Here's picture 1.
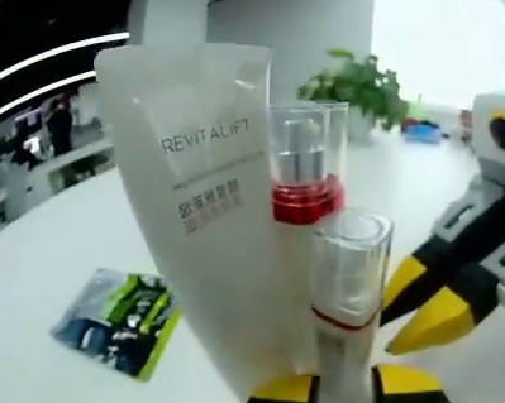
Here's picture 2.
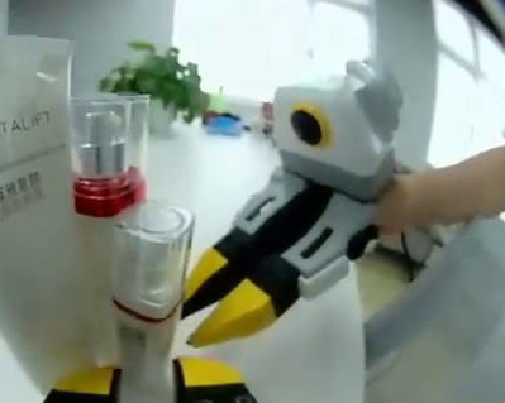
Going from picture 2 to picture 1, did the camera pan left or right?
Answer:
Left
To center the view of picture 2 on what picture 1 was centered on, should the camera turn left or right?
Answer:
Left
